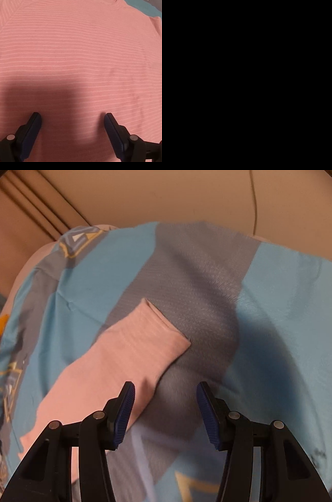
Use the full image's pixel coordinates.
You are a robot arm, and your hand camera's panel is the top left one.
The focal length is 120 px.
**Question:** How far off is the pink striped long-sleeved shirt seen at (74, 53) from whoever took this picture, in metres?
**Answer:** Roughly 0.134 metres.

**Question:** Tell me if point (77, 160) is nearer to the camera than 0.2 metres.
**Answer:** Yes.

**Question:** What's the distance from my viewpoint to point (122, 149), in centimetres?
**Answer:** Roughly 6.3 centimetres.

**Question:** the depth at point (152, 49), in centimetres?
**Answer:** Roughly 19.7 centimetres.

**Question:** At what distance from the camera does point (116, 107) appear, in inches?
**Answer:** Roughly 5.1 inches.

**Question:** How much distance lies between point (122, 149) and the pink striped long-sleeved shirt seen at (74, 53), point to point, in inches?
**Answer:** Roughly 4.4 inches.

